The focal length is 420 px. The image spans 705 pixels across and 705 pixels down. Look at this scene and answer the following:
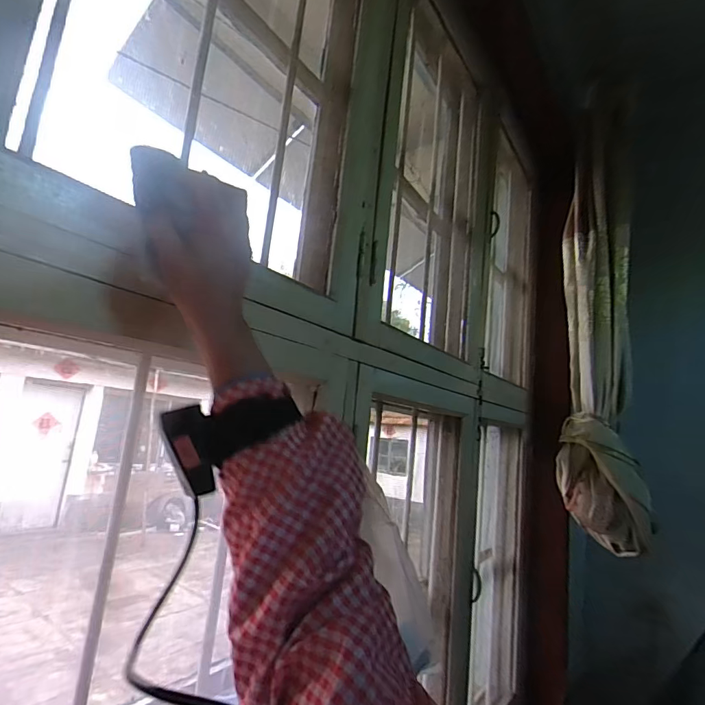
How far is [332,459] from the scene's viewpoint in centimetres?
33.4

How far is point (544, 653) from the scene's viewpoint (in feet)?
3.79

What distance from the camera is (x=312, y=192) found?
2.236ft

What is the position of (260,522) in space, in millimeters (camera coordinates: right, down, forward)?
(-64, 119, 296)

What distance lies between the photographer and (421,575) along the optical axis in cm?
93.7

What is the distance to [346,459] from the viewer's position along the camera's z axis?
336mm

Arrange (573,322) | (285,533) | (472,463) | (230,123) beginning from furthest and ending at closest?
1. (573,322)
2. (472,463)
3. (230,123)
4. (285,533)

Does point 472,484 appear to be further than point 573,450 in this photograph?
No

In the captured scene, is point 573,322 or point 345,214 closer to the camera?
point 345,214

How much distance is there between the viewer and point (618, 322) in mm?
1205

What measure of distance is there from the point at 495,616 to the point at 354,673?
1.15m

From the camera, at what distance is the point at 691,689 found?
103.1 centimetres

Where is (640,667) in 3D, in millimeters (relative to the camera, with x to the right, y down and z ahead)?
(750, 821, 1104)

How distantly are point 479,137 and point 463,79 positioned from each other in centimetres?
14.6

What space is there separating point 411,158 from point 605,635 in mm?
1432

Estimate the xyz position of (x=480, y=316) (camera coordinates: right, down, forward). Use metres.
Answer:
(0.317, -0.089, 1.049)

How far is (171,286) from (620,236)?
1.27 m

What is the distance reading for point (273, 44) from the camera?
60.9cm

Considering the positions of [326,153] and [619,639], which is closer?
[326,153]

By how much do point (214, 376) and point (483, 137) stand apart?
3.533 ft

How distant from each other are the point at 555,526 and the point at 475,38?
4.847 ft

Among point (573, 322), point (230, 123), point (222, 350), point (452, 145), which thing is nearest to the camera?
point (222, 350)

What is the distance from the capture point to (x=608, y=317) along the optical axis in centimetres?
119.6
